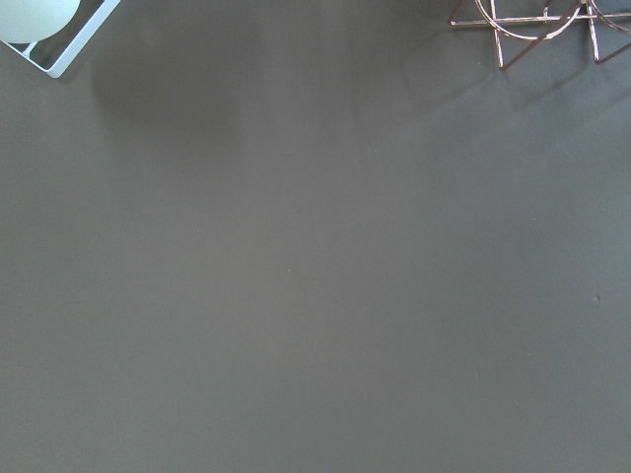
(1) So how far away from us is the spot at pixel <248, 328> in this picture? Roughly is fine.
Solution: 379 millimeters
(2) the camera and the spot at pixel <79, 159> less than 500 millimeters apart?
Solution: Yes
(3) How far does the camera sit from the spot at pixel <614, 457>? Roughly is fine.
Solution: 391 millimeters
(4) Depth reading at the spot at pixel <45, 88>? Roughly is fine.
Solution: 378 millimeters
